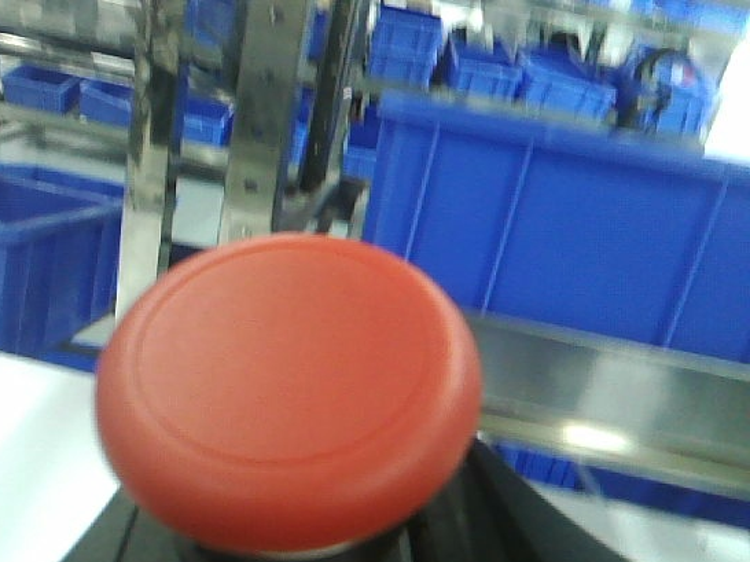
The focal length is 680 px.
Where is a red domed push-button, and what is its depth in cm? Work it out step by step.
Position in the image: (290, 384)
Opposite edges: (98, 394), (480, 394)
Span in pixels = 480 - 98 = 382 px
True span: about 4.2 cm
Distance = focal length * true span / span in pixels = 680 * 4.2 / 382 = 7.5 cm
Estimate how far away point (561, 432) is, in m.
0.531
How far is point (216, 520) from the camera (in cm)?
6.8
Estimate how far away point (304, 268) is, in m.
0.088
